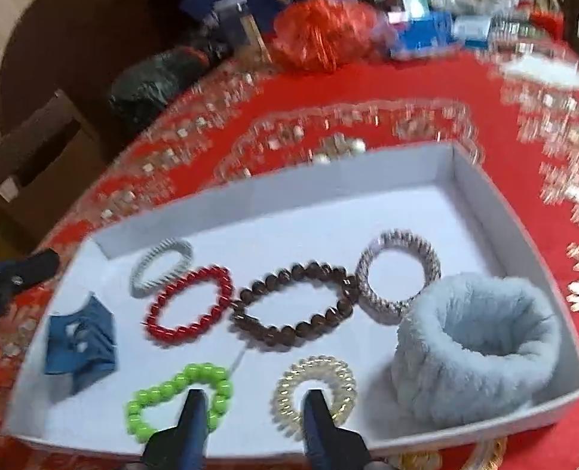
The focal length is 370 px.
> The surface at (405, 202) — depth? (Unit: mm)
The camera is separated from the surface at (405, 202) by 275 mm.
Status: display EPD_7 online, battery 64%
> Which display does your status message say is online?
The display that is online is EPD_7.
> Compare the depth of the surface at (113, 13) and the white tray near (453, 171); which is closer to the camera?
Of the white tray near (453, 171) and the surface at (113, 13), the one nearer the lens is the white tray near (453, 171).
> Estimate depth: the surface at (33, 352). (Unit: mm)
As far as I can tell, the surface at (33, 352) is 214 mm from the camera.
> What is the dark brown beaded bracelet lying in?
A shallow white box
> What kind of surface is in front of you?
It is a table covered with a red patterned cloth.
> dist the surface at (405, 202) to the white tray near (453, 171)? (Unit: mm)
A string stretched from the surface at (405, 202) to the white tray near (453, 171) would measure 57 mm.
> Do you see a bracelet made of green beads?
Yes, there is a bright green beaded bracelet.
